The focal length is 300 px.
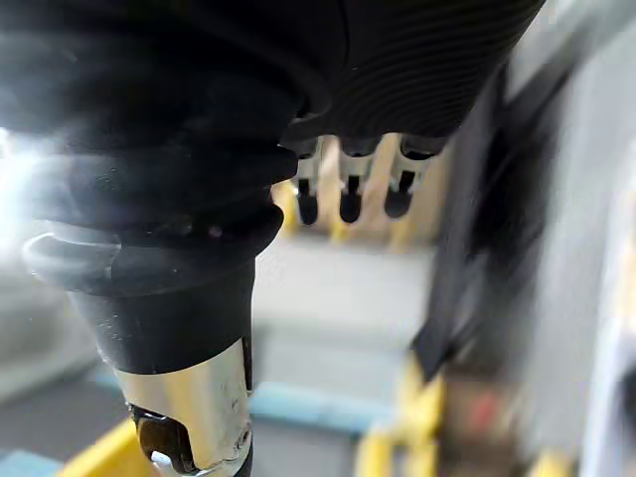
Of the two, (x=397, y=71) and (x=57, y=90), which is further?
(x=397, y=71)

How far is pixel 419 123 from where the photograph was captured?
0.314ft

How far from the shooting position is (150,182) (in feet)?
0.184

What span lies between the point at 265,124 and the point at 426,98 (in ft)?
0.159

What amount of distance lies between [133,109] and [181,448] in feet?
0.311

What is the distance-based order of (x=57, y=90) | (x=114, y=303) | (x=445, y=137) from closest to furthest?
(x=57, y=90)
(x=114, y=303)
(x=445, y=137)

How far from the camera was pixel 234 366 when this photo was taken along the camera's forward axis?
8.8cm

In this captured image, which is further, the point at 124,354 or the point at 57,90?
the point at 124,354

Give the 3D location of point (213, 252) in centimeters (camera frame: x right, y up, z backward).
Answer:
(-2.2, 0.0, -6.6)

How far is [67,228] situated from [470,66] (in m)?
0.102

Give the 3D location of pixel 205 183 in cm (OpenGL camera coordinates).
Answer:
(-2.1, 1.4, -6.1)

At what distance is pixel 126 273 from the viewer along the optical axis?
0.061 meters

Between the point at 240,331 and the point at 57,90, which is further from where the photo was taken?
the point at 240,331

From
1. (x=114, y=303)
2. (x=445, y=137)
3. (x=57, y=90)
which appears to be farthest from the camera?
(x=445, y=137)

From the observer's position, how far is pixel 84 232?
61 mm

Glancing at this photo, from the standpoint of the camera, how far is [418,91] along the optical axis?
81 millimetres

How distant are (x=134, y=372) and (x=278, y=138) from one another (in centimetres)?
7.0

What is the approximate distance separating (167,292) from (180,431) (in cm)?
4.9

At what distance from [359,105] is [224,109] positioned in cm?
4.2

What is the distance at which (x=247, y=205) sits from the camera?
7.4cm

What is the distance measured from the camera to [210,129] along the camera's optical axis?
5.7 centimetres

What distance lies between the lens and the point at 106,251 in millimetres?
61

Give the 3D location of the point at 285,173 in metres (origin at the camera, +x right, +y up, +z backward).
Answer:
(-0.006, 0.020, -0.078)
